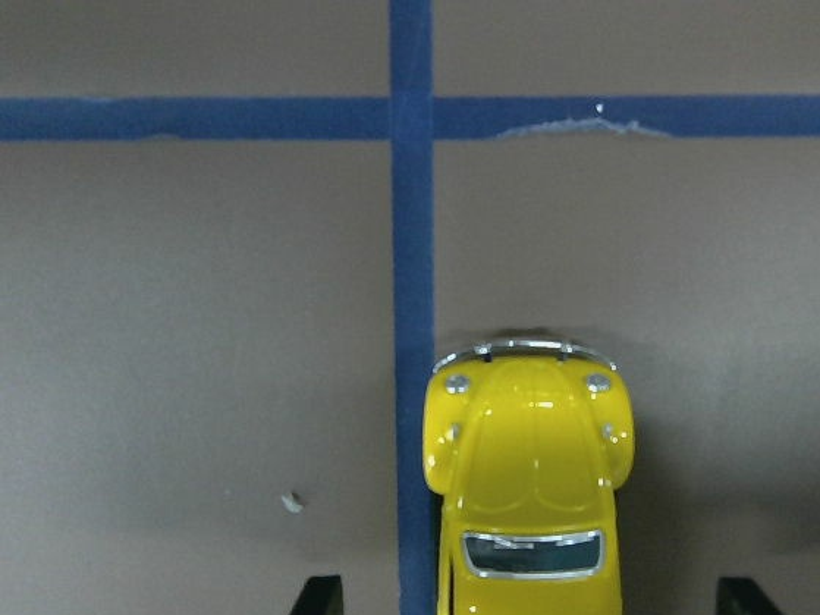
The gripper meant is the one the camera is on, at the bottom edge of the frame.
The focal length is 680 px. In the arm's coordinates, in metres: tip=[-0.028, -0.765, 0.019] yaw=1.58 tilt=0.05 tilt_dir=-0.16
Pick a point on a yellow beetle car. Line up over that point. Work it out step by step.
Yellow beetle car: at (530, 444)
Spot straight below the gripper: (525, 598)
Gap right in the image: about 0.000 m
Gap up in the image: about 0.040 m
Image right, in the arm's axes = (cos(yaw), sin(yaw)) = (cos(1.58), sin(1.58)) = (-0.009, 1.000)
Image up, in the arm's axes = (-sin(yaw), cos(yaw)) = (-1.000, -0.009)
Move = gap right * image right + gap up * image up = 0.000 * (-0.009, 1.000) + 0.040 * (-1.000, -0.009) = (-0.040, 0.000) m
Goal = tip + move = (-0.028, -0.765) + (-0.040, 0.000) = (-0.068, -0.765) m
Distance to move = sqrt((-0.040)^2 + 0.000^2) = 0.040 m
Lined up already (within 0.02 m)? 0.040 >= 0.02, so no
